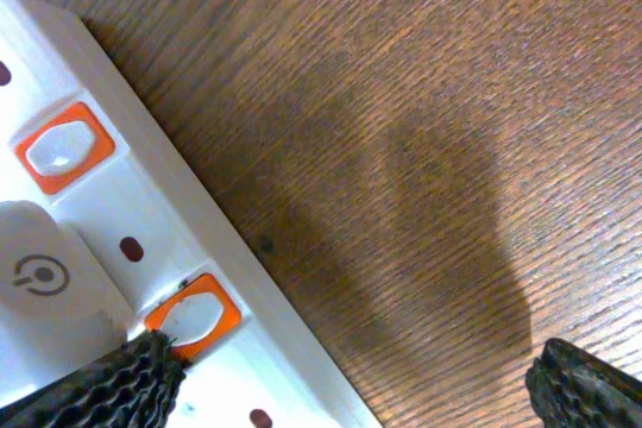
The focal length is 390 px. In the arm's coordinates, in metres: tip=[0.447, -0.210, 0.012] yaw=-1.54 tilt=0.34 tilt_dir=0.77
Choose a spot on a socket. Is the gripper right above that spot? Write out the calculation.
Socket: at (88, 214)
Where the gripper would land: (373, 317)
Error right in the picture ≈ -0.069 m
Error up in the picture ≈ 0.032 m
Picture right, in the arm's axes = (cos(yaw), sin(yaw)) = (cos(-1.54), sin(-1.54)) = (0.031, -1.000)
Picture up, in the arm's axes = (-sin(yaw), cos(yaw)) = (1.000, 0.031)
Move = error right × picture right + error up × picture up = -0.069 × (0.031, -1.000) + 0.032 × (1.000, 0.031) = (0.030, 0.070) m
Goal = tip + move = (0.447, -0.210) + (0.030, 0.070) = (0.477, -0.140) m
Distance to move = √(0.030² + 0.070²) = 0.076 m
Lined up (within 0.02 m)? 0.076 ≥ 0.02, so no
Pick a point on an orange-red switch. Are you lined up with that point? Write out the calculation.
Orange-red switch: at (193, 315)
Where the gripper would land: (373, 317)
Error right in the picture ≈ -0.043 m
Error up in the picture ≈ 0.006 m
Picture right, in the arm's axes = (cos(yaw), sin(yaw)) = (cos(-1.54), sin(-1.54)) = (0.031, -1.000)
Picture up, in the arm's axes = (-sin(yaw), cos(yaw)) = (1.000, 0.031)
Move = error right × picture right + error up × picture up = -0.043 × (0.031, -1.000) + 0.006 × (1.000, 0.031) = (0.005, 0.043) m
Goal = tip + move = (0.447, -0.210) + (0.005, 0.043) = (0.452, -0.167) m
Distance to move = √(0.005² + 0.043²) = 0.043 m
Lined up (within 0.02 m)? 0.043 ≥ 0.02, so no
